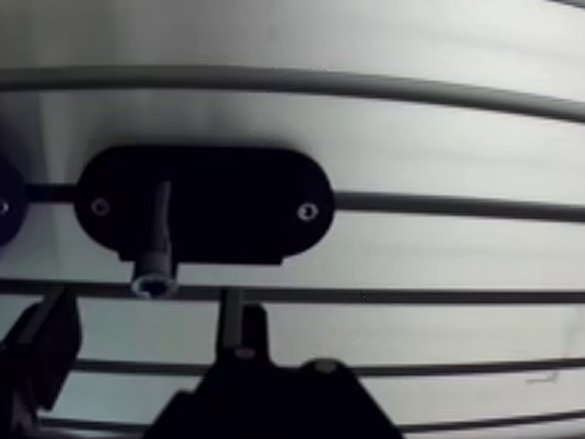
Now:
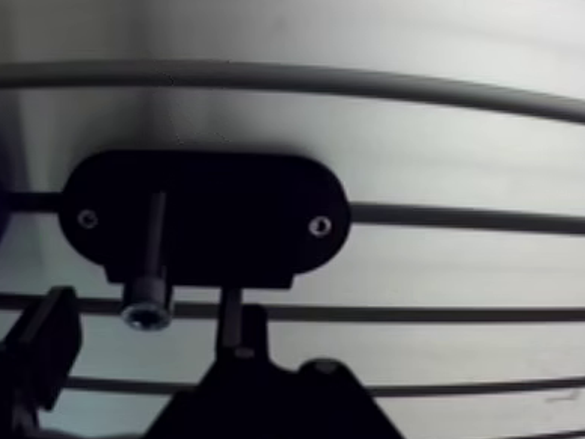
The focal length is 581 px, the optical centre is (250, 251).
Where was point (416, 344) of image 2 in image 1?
[400, 325]
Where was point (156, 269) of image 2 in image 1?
[162, 246]
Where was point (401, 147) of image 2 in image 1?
[380, 141]
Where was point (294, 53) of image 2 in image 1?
[284, 58]
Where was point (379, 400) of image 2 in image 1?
[367, 380]
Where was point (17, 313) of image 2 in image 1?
[31, 299]
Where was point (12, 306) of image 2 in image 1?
[29, 291]
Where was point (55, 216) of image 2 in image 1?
[70, 205]
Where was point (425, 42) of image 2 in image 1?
[400, 48]
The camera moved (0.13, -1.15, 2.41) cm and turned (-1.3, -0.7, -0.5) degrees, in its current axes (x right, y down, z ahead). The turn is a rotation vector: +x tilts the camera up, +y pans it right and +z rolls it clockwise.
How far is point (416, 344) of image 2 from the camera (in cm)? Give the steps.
Same point in image 1: (400, 325)
Lens distortion: too large to triangulate
Estimated depth ≈ 25.3 cm
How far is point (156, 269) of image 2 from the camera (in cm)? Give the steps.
Same point in image 1: (162, 246)
Lens distortion: small
Without the rotation = (162, 246) rotated by (1.3, 0.7, 0.5) degrees = (169, 232)
Disparity in y = 232 - 269 = -37 px
Pixels from centre = 232 - 251 = -19 px
Depth = (focal length × move down - pixels from centre × move ahead) / disparity = (581 × (-1.15) - (-19) × 2.41) / (-37) = (-668.15 - (-45.79)) / (-37) = -622.36 / (-37) = 16.8 cm
